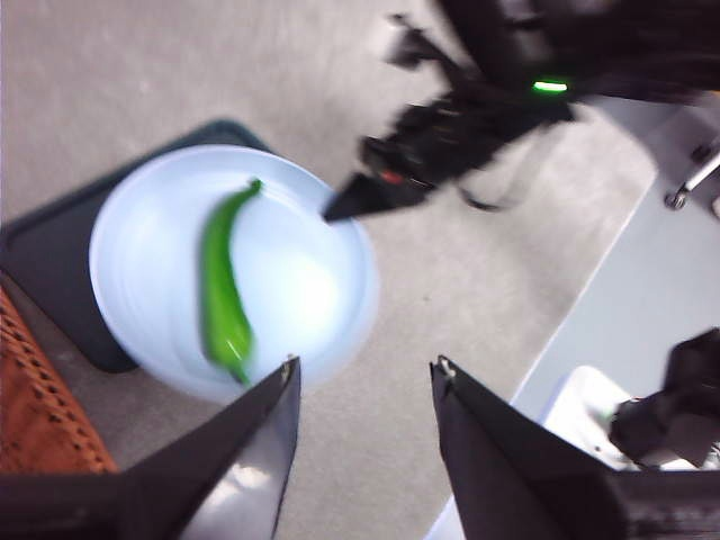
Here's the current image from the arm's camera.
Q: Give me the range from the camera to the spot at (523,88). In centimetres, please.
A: 26.6 centimetres
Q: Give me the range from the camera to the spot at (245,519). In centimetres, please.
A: 8.7 centimetres
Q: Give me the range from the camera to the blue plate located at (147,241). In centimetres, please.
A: 33.7 centimetres
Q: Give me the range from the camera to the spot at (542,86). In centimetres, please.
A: 26.4 centimetres
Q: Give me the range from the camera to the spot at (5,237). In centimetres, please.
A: 41.4 centimetres
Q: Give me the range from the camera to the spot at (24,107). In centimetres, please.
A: 48.8 centimetres
